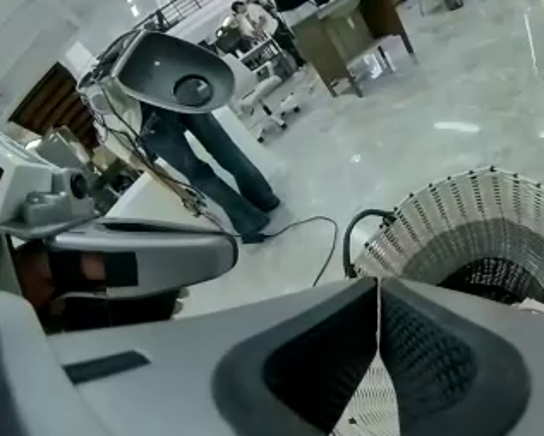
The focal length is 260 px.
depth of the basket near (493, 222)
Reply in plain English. 15.7 in from the camera.
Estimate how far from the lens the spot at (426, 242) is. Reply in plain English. About 18.8 in from the camera.
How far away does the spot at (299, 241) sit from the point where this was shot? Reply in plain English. Depth: 50.1 in.
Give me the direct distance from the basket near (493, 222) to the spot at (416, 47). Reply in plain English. Estimated: 88.4 in.
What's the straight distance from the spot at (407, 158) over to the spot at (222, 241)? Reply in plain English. Approximately 44.0 in.
